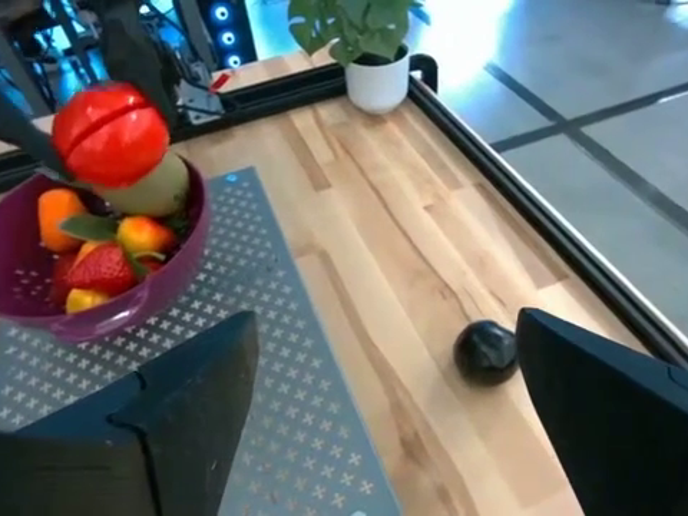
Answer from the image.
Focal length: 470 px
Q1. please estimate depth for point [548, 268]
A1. about 49.6 centimetres

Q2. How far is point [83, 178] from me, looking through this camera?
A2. about 24.0 centimetres

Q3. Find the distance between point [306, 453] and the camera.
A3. about 26.3 centimetres

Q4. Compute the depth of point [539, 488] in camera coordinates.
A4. about 36.1 centimetres

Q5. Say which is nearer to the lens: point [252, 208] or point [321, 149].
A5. point [252, 208]

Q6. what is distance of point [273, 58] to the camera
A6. about 84.3 centimetres

